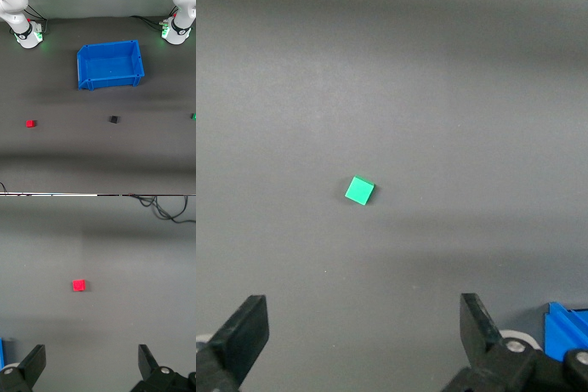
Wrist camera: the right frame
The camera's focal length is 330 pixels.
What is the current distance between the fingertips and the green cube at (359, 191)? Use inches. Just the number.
15.5
